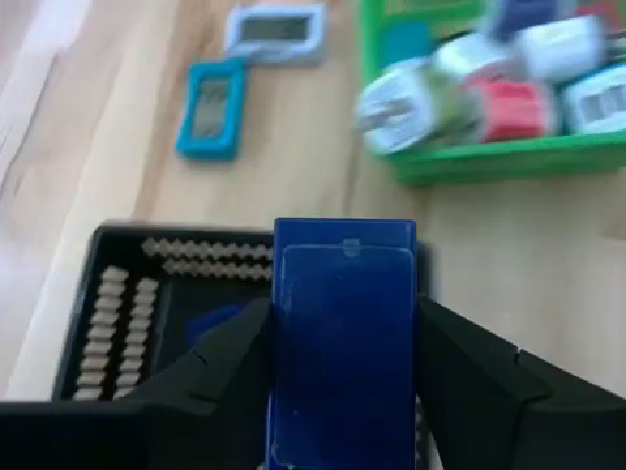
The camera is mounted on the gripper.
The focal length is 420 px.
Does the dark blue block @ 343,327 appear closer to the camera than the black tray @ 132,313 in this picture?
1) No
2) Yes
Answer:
2
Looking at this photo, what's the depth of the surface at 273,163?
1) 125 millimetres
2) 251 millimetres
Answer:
2
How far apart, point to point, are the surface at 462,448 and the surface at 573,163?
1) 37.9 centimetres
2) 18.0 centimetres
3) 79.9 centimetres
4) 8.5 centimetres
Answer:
2
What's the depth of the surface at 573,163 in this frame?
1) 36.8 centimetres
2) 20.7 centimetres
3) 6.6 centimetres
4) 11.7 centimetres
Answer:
2
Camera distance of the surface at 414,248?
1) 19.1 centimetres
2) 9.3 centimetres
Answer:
2
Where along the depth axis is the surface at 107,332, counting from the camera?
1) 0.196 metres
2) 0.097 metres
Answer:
1
